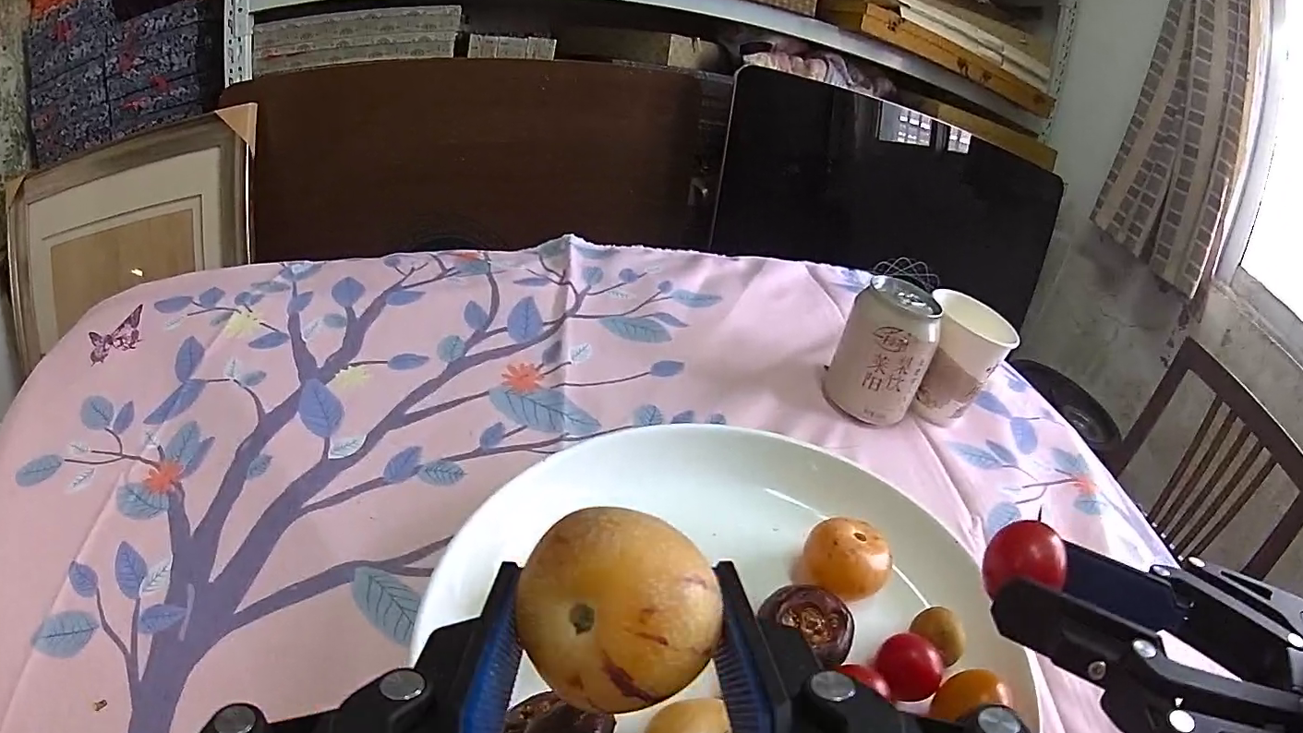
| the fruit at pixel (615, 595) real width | 37mm. |
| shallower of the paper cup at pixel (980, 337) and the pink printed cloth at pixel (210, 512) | The pink printed cloth. |
